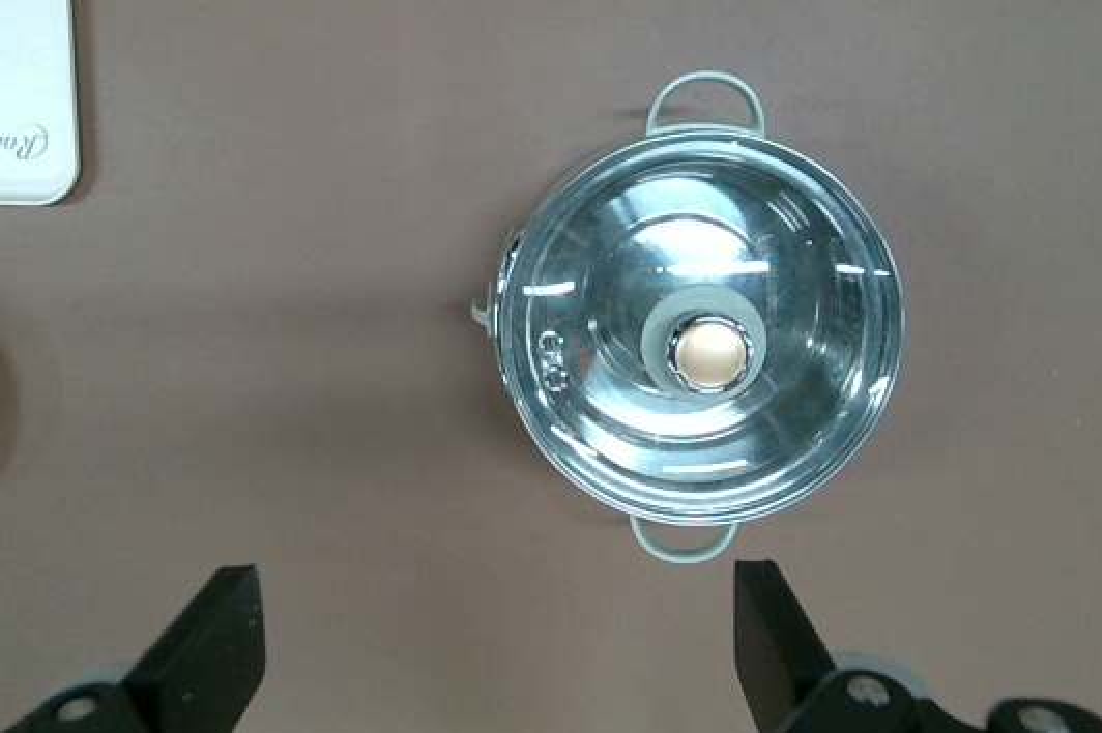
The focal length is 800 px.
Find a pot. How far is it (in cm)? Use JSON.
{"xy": [692, 313], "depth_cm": 43.7}
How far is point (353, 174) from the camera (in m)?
0.611
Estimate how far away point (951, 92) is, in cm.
57.9
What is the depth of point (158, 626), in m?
0.669
